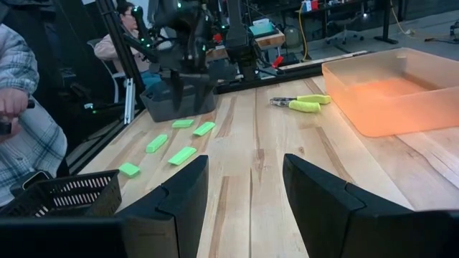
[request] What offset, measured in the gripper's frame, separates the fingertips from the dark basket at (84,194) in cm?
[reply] left 23.8; down 16.9; forward 21.1
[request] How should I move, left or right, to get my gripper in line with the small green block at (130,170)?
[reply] left
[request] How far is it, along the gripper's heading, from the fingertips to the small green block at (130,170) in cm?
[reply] 27.8
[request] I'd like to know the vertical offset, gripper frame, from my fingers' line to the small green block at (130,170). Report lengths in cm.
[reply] down 16.5
